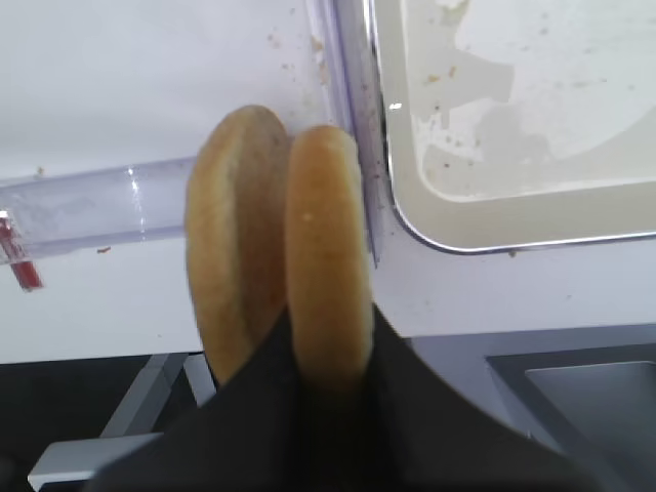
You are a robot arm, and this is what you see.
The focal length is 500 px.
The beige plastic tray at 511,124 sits 18.8 cm from the camera.
